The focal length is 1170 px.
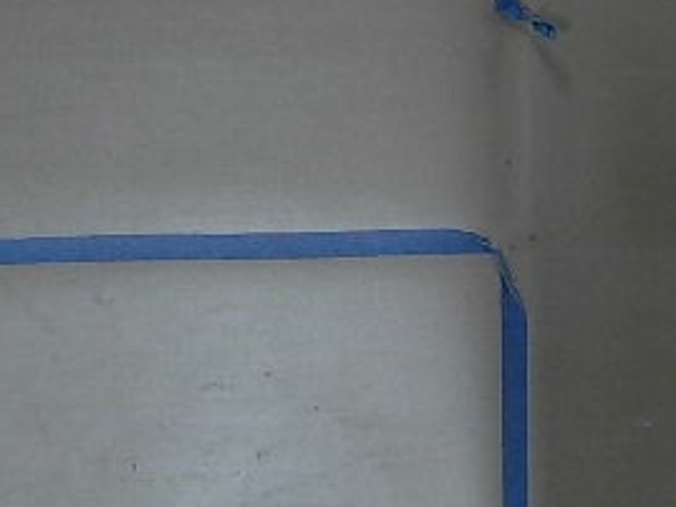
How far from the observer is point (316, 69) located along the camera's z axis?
44.3 centimetres

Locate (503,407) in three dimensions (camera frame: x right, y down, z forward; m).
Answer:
(0.064, 0.060, 0.452)

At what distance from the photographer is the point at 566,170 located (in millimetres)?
436

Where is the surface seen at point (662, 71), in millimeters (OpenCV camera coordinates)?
(120, -68, 427)

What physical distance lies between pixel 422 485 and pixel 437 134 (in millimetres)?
138

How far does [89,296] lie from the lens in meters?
0.467

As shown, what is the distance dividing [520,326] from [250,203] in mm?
113

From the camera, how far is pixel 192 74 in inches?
17.71

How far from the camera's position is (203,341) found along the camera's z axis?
464 millimetres

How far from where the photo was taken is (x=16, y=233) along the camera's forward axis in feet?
1.534

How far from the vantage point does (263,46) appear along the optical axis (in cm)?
44.5

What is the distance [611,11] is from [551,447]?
16.9 centimetres

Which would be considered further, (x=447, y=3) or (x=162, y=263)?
(x=162, y=263)

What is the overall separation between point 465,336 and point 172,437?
4.80 inches

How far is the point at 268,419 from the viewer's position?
0.465 meters

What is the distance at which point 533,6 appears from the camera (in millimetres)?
430

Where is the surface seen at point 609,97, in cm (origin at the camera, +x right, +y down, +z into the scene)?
(10.1, -5.9, 43.0)

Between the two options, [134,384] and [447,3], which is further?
[134,384]

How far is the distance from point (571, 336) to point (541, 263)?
0.102 feet

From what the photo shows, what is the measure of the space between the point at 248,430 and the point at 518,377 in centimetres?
10.8
